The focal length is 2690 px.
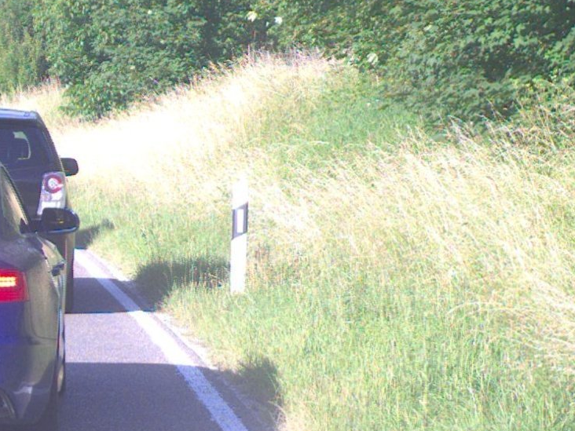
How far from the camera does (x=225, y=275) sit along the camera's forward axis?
2298 cm

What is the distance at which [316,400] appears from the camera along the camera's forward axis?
1318cm

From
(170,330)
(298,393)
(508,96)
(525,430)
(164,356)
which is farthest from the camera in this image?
(508,96)

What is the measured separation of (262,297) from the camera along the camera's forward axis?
20528mm

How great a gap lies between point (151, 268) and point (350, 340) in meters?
11.3

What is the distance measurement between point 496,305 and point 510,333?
939 millimetres

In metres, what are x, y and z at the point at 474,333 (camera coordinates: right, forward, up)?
(1.04, 14.97, -0.65)

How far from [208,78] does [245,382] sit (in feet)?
177

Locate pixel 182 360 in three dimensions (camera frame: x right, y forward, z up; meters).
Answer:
(-0.66, 17.00, -0.91)

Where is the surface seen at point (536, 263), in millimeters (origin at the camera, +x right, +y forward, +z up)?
(1578, 17162, -299)

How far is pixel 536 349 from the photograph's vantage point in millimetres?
12828

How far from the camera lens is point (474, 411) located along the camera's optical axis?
476 inches

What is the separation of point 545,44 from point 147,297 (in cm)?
778

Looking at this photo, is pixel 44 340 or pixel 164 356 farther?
pixel 164 356

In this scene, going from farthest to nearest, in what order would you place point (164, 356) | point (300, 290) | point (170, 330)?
point (300, 290)
point (170, 330)
point (164, 356)

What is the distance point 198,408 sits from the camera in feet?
46.7

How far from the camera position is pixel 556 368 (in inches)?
529

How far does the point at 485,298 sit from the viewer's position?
59.4 ft

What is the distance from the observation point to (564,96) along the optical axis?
1155 inches

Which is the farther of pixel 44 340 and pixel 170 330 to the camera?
pixel 170 330

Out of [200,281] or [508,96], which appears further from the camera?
[508,96]

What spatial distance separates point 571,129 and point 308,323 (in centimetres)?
733

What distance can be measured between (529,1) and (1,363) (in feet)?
63.4
